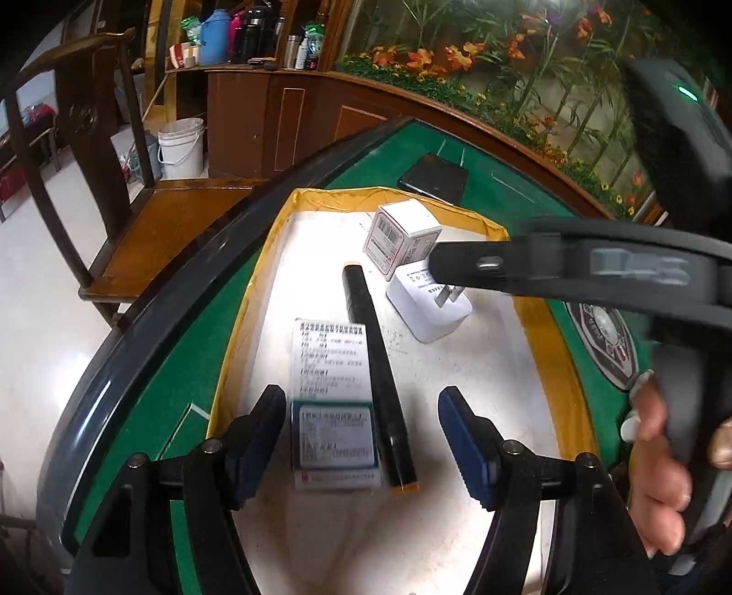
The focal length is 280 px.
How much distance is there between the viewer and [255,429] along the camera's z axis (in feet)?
0.273

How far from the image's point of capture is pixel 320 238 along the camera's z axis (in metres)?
0.206

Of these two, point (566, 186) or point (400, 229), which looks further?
point (566, 186)

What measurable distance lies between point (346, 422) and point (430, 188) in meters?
0.278

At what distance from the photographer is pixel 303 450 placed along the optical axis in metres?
0.111

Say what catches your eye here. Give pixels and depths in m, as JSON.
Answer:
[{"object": "medicine box", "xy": [336, 439], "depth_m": 0.118}, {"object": "yellow-rimmed tray", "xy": [274, 238], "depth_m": 0.158}]

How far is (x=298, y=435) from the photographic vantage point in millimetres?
114

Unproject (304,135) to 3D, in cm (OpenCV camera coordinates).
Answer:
(-29.0, -91.4, 118.8)

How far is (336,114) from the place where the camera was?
107.6 cm

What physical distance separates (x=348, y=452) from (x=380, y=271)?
0.418 feet

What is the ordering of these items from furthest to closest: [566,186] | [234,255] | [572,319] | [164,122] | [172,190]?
[164,122], [566,186], [172,190], [572,319], [234,255]

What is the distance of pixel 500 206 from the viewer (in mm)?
355

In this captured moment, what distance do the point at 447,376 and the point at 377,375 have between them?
51mm

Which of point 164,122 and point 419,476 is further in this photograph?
point 164,122

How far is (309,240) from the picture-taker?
20.2 centimetres

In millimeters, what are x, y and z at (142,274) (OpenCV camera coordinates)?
(-431, -83, 426)

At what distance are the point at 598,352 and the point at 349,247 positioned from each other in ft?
0.968

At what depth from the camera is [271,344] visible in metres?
0.149
